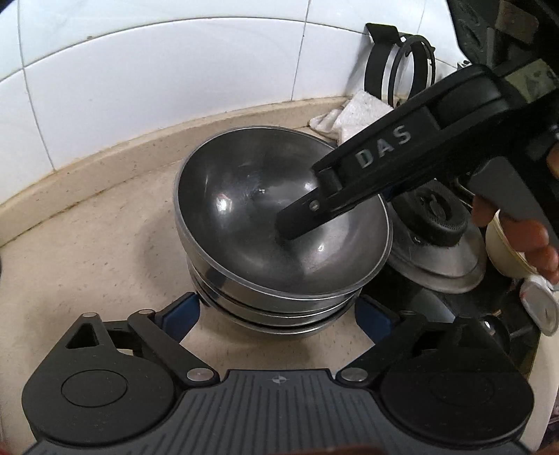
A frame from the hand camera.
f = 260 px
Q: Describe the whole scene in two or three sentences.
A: A shiny, rounded metal container with a dark, open interior sits on a beige speckled counter in front of a white tiled wall. Black gripper fingers are at the bottom of the view, and a hand at the right holds a black-handled object over the container. More kitchen items, including a metal lid with a black knob, are crowded together on the right.
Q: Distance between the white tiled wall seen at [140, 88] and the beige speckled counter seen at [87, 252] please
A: It's about 16.9 cm.
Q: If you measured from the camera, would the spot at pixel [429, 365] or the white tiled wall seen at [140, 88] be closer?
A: Should be the spot at pixel [429, 365].
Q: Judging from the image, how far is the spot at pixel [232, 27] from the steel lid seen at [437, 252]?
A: The distance is about 32.0 cm.
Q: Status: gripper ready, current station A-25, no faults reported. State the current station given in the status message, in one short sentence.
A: The current station is A-25.
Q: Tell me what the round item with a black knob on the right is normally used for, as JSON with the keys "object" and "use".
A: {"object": "lid", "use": "covering a pot or pan"}
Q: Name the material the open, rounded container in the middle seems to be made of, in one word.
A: Metal
